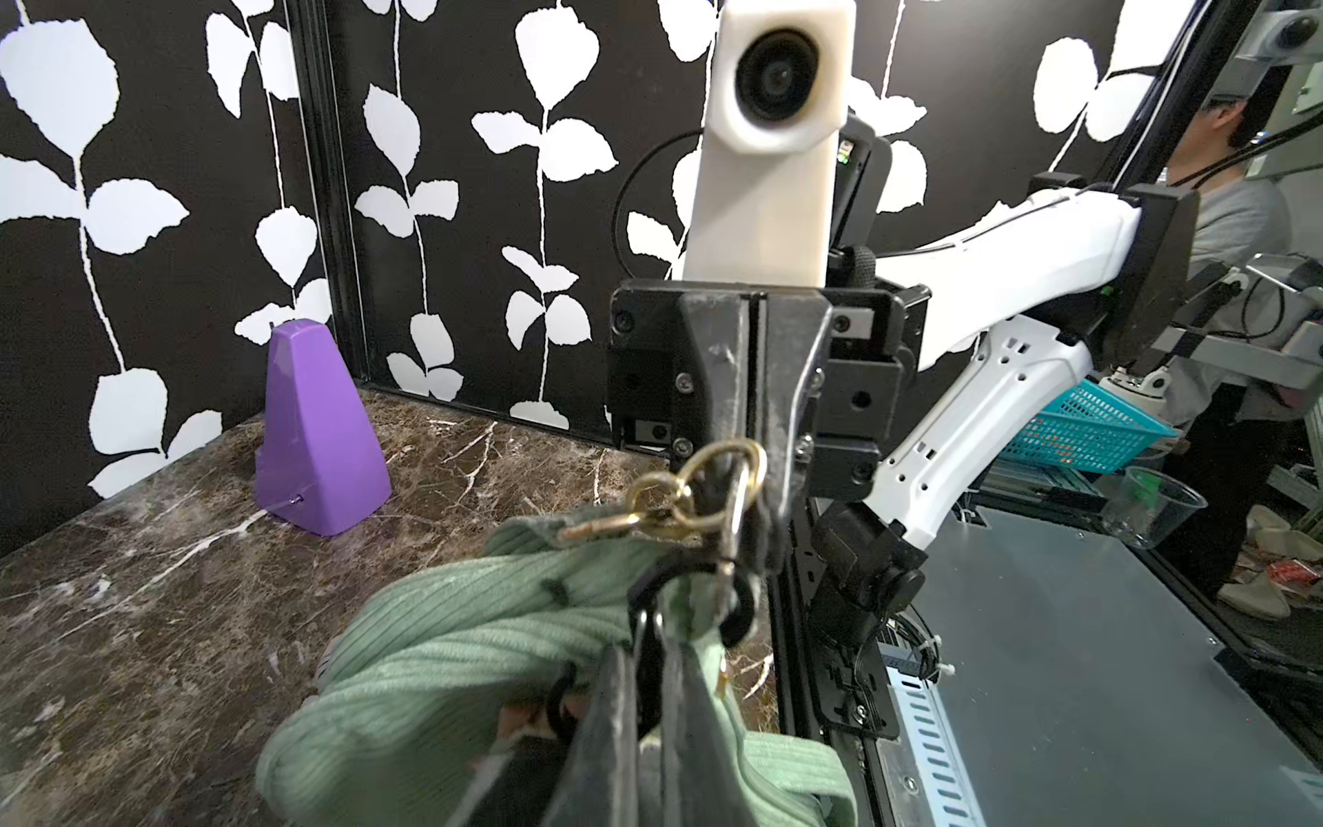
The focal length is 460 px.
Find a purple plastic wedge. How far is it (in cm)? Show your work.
Pixel: (324, 480)
Edges: (268, 353), (342, 531)
Span in pixels = sqrt((342 - 268)^2 + (531 - 353)^2) = 193 px
Actual span: about 18.3 cm
Distance from the camera = focal length * actual span / span in pixels = 460 * 18.3 / 193 = 43.6 cm
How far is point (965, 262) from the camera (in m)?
0.283
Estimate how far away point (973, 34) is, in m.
0.514
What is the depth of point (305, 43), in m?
0.602
